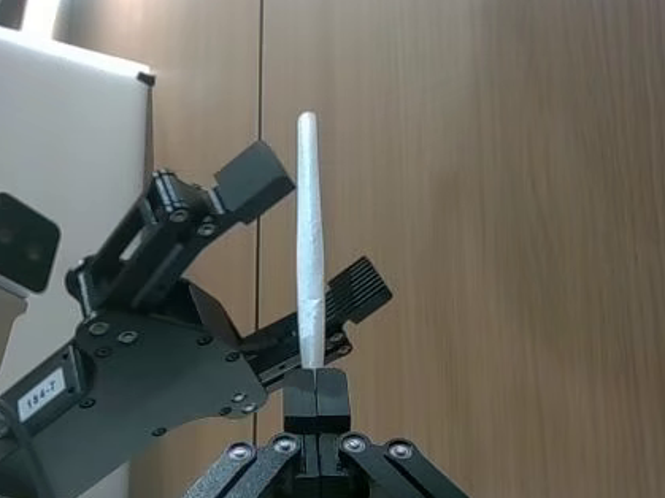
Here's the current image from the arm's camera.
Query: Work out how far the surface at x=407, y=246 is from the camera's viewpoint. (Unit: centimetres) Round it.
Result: 46 cm
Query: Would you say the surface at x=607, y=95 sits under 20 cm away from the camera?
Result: No
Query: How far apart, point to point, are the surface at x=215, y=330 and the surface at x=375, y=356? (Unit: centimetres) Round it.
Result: 27 cm
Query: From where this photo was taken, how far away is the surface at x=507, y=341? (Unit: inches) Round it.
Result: 15 in
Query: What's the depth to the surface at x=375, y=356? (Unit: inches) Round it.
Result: 19 in
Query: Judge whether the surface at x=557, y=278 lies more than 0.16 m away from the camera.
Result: Yes
